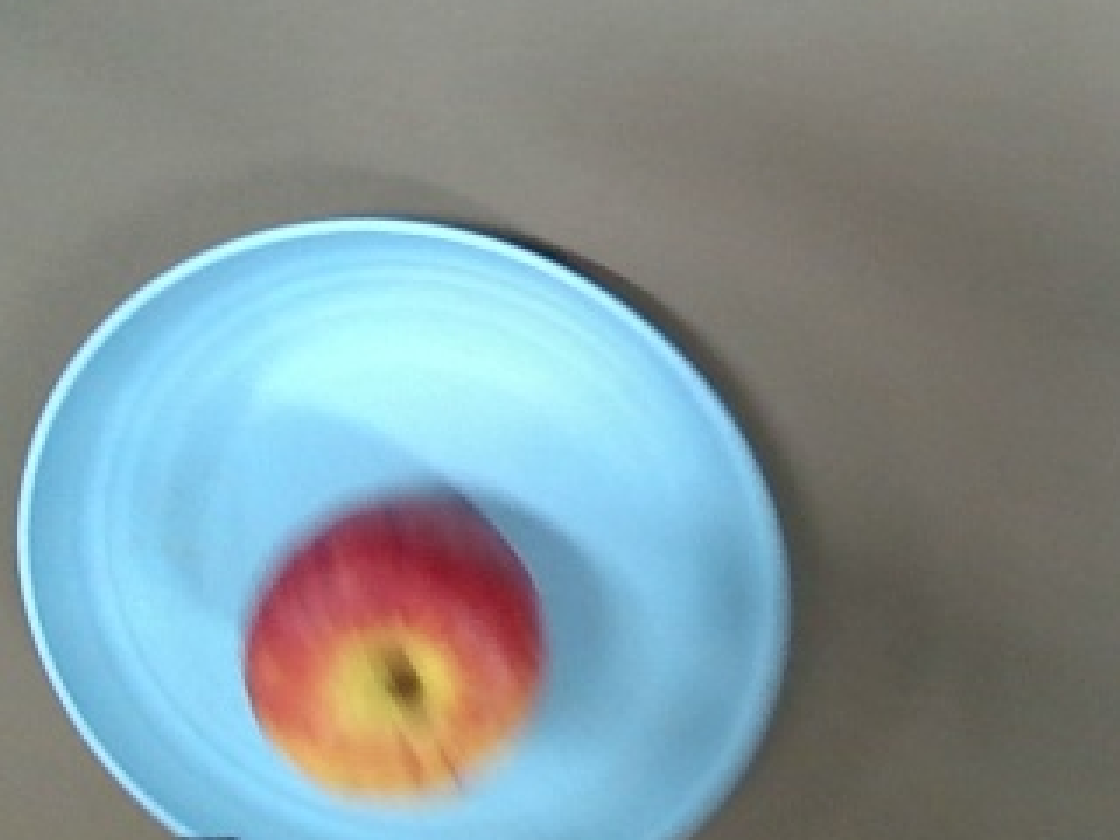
1. At the same range, which of the blue plate at pixel [313, 369] or the apple would return more points to a depth camera?
[A] the apple [B] the blue plate
B
2. If the arm's fingers were set just wide enough for the blue plate at pixel [313, 369], would they be too narrow for the apple?
[A] no [B] yes
A
